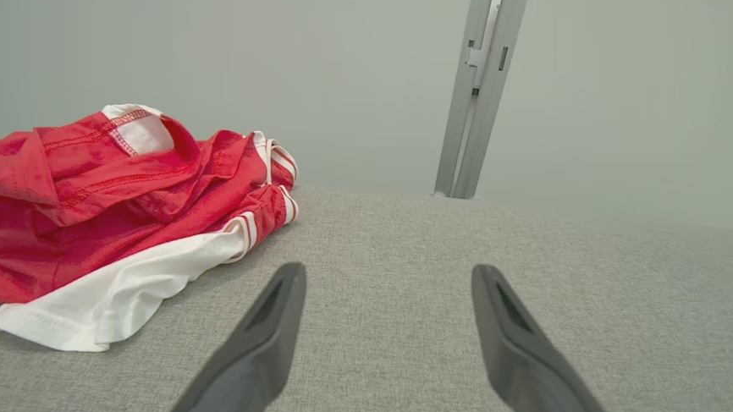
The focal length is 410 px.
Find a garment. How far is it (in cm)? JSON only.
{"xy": [88, 209], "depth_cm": 24.1}
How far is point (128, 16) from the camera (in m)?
0.622
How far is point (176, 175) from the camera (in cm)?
29.4
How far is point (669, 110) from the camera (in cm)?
69.1
